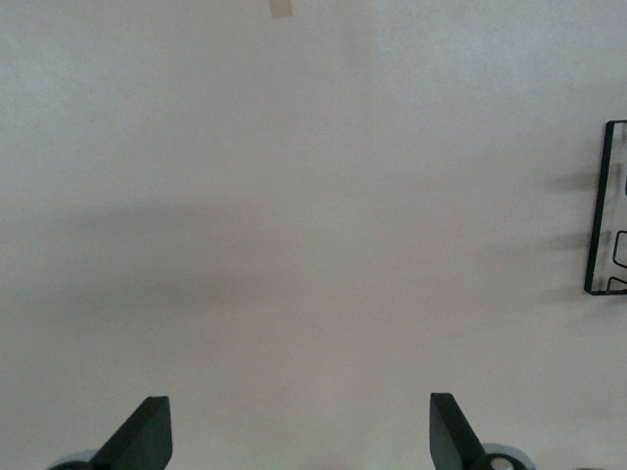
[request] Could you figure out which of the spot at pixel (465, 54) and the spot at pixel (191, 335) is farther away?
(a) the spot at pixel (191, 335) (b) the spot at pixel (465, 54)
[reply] a
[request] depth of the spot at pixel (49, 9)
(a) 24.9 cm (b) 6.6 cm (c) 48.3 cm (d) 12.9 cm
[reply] c
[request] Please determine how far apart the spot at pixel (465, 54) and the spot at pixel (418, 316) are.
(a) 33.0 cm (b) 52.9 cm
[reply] a
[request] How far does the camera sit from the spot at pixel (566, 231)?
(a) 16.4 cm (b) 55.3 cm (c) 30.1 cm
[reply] b
